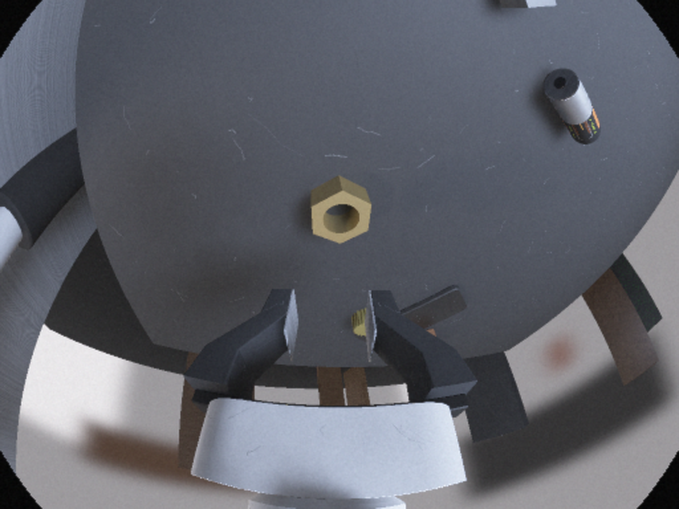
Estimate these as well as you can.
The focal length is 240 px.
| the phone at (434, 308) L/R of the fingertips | Right. |
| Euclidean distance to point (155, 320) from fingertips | 30.4 cm. |
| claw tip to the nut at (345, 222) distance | 7.7 cm. |
